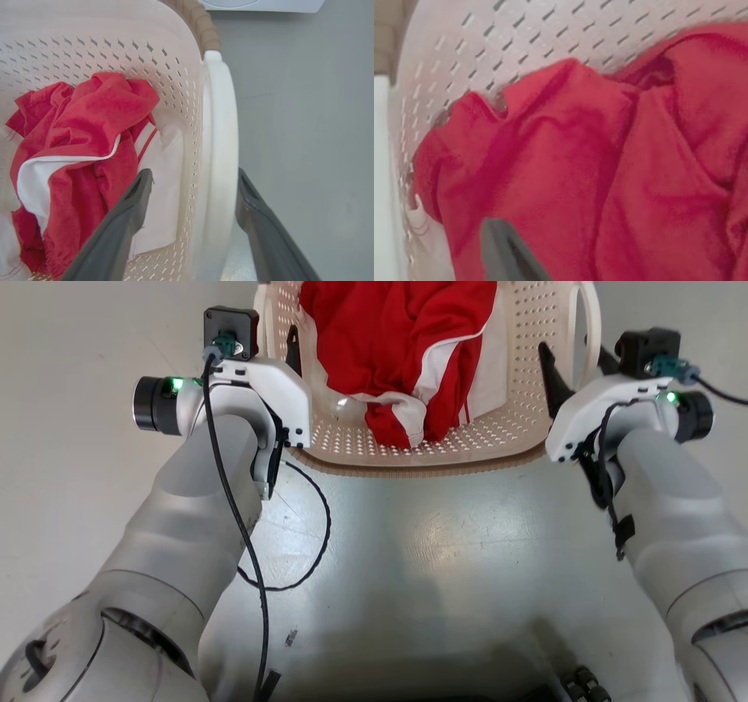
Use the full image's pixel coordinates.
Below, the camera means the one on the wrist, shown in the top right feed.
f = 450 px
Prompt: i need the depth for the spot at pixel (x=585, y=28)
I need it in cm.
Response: About 20.6 centimeters.

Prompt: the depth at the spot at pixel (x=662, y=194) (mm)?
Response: About 213 millimeters.

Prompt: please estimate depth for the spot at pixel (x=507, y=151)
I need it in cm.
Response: I'd estimate 22.4 centimeters.

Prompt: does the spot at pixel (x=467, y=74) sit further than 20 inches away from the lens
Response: no

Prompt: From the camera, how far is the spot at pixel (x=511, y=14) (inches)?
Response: Roughly 6.8 inches from the viewpoint.

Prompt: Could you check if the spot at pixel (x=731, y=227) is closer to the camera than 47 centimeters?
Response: yes

